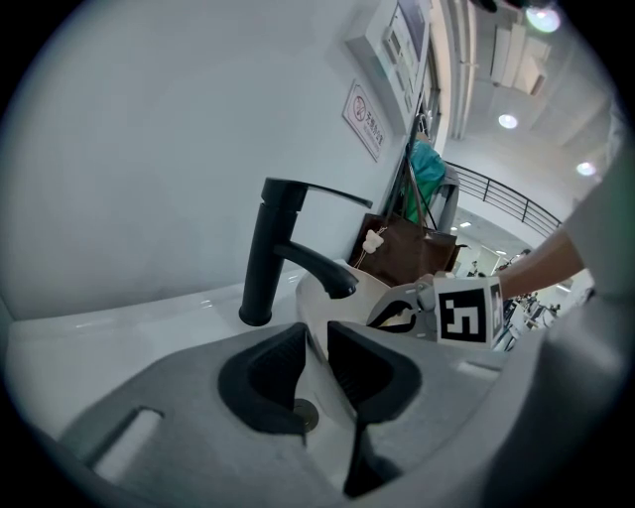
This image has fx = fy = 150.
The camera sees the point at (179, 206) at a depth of 14 cm.
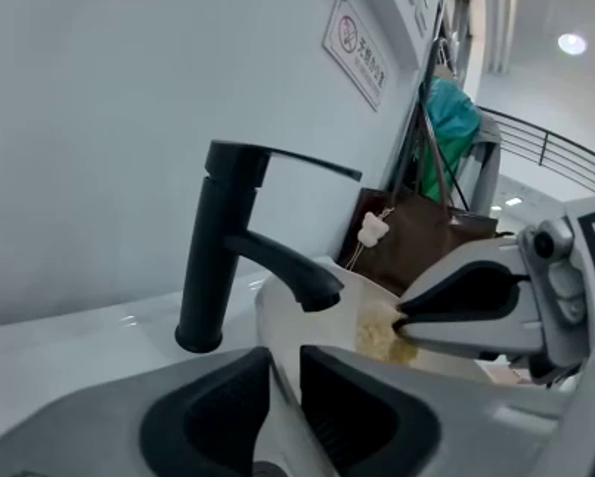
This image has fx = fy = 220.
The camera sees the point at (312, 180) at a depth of 39 cm.
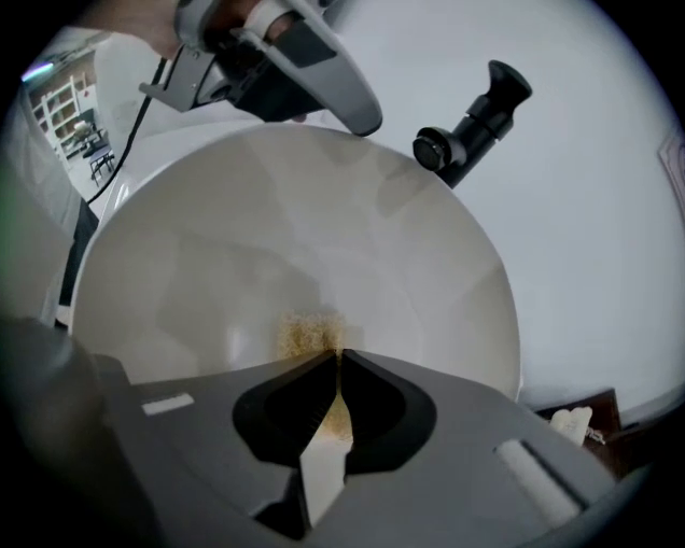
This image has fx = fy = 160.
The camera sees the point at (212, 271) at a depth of 10 cm.
